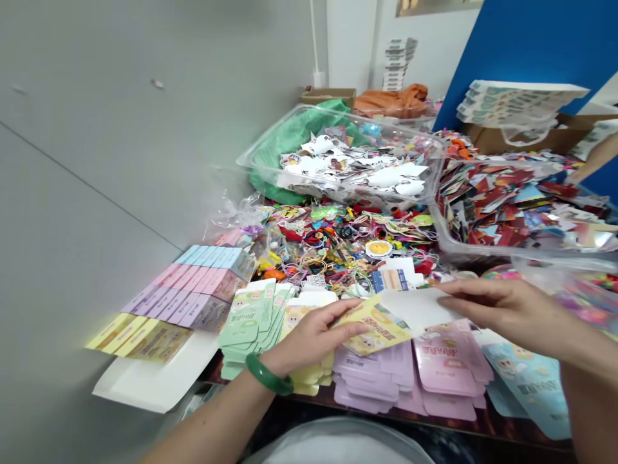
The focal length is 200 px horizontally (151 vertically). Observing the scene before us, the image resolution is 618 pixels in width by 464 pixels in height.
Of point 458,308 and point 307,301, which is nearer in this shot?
point 458,308

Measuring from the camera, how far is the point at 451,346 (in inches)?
10.91

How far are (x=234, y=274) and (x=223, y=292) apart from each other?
4.8 cm

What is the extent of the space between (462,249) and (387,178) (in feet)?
0.861

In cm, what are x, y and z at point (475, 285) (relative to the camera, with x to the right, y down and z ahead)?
(15.7, 6.7, 18.1)

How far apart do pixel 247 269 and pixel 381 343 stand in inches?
12.57

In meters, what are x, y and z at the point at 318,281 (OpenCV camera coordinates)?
(0.020, 0.134, 0.404)

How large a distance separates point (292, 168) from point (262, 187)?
130mm

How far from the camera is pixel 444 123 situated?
981mm

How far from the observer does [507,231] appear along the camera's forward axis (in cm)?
37.7

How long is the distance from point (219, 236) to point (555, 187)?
0.850m

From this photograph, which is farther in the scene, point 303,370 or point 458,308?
point 303,370

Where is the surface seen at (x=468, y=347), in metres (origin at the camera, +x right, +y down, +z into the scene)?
(0.230, 0.220, 0.271)

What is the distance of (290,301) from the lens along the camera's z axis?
366 millimetres

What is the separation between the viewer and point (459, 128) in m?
0.974

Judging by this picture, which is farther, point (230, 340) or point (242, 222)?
point (242, 222)

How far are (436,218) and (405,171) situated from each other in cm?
18.7

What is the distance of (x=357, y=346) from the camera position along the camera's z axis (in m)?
0.254

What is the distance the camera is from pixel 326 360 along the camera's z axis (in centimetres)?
29.0

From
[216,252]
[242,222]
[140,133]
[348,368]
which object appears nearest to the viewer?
[348,368]

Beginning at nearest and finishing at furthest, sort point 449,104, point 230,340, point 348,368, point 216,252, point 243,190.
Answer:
point 348,368, point 230,340, point 216,252, point 243,190, point 449,104

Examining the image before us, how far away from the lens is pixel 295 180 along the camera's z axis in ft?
1.873

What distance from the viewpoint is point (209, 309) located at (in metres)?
0.352
